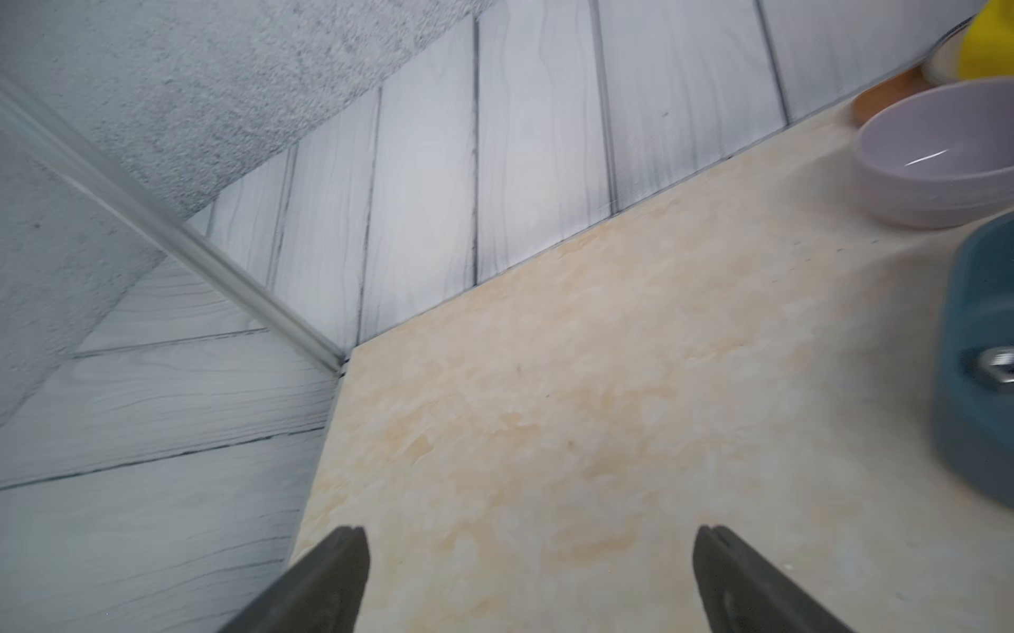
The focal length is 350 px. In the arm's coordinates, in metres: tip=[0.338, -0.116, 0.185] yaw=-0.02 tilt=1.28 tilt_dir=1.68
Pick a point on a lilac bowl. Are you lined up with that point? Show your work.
Lilac bowl: at (935, 150)
Where the gripper would land if lowered vertically: (636, 630)
Gap right in the image ≈ 0.309 m
Gap up in the image ≈ 0.269 m
Image right, in the arm's axes = (cos(yaw), sin(yaw)) = (cos(-0.02), sin(-0.02)) = (1.000, -0.020)
Image up, in the arm's axes = (-sin(yaw), cos(yaw)) = (0.020, 1.000)
Move = gap right × image right + gap up × image up = 0.309 × (1.000, -0.020) + 0.269 × (0.020, 1.000) = (0.314, 0.263) m
Target = tip + move = (0.338, -0.116) + (0.314, 0.263) = (0.652, 0.147) m
Distance to move = √(0.314² + 0.263²) = 0.410 m
Lined up (within 0.02 m)? 0.410 ≥ 0.02, so no
